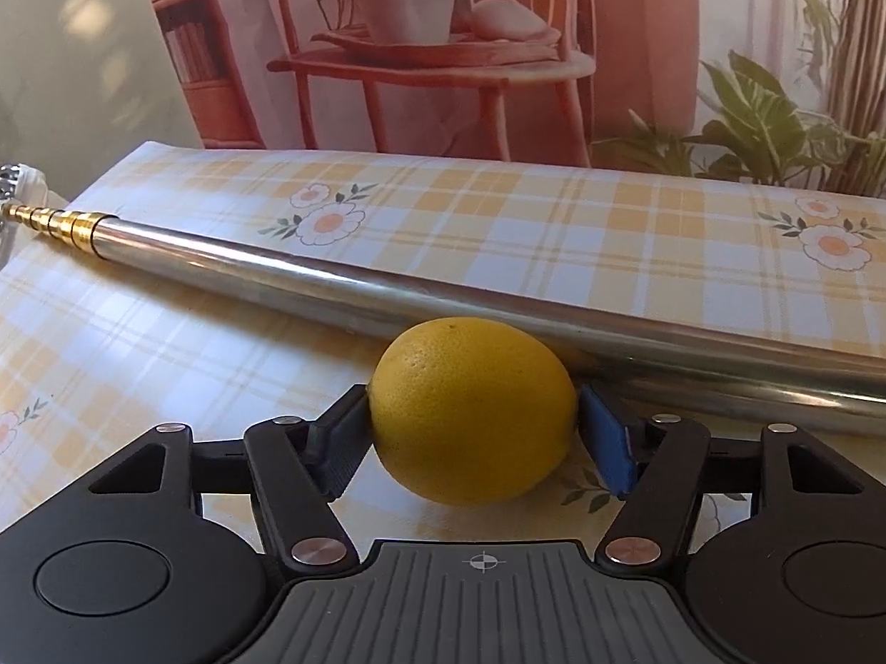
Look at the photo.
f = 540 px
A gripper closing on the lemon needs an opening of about 51 millimetres.
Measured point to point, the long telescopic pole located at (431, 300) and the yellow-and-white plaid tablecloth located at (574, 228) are 98 millimetres apart.
